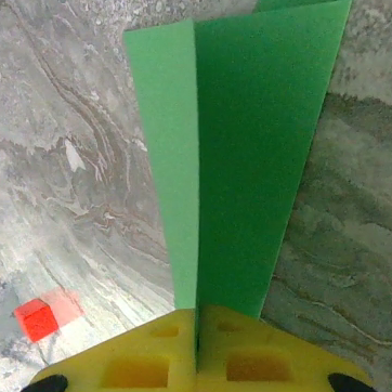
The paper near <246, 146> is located 4.3 centimetres from the end effector's fingertips.
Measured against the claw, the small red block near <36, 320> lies left.
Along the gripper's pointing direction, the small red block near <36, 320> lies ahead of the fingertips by 27.0 centimetres.
